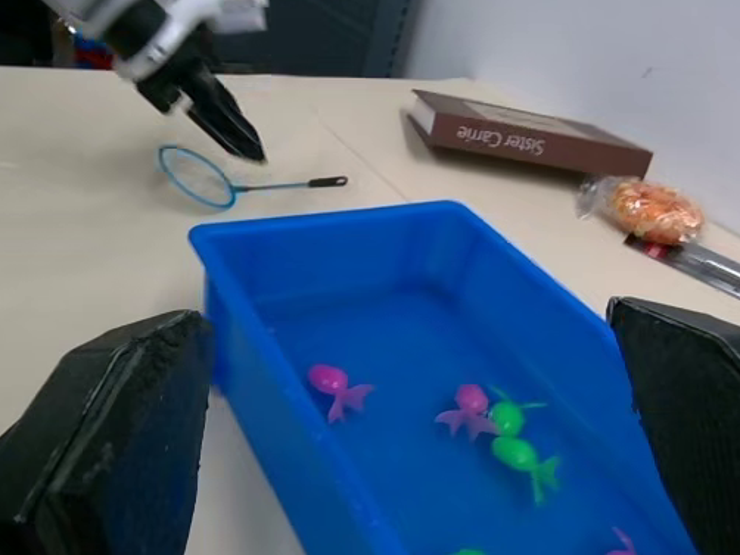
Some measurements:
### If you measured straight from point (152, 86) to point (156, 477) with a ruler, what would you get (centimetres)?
about 37.6 cm

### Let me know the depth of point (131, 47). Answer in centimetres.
about 37.3 cm

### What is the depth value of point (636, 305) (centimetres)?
about 9.4 cm

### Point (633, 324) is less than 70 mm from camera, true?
no

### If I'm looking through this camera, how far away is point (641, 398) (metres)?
about 0.092 m

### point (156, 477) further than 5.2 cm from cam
yes

